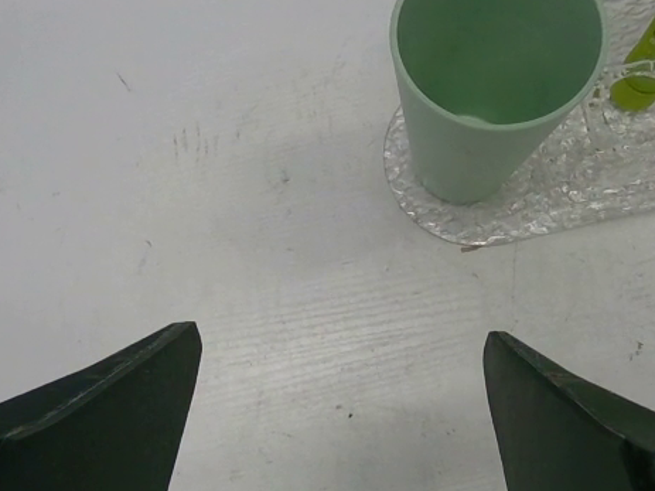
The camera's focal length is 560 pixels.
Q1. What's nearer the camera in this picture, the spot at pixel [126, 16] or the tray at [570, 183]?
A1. The tray at [570, 183]

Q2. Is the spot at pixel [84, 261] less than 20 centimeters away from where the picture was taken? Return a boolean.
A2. False

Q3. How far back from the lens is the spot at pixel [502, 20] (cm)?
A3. 26.9 centimeters

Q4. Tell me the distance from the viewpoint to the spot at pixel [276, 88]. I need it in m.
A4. 0.376 meters

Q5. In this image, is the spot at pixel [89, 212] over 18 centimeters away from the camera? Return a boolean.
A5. True

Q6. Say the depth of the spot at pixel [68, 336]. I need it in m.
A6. 0.352 meters

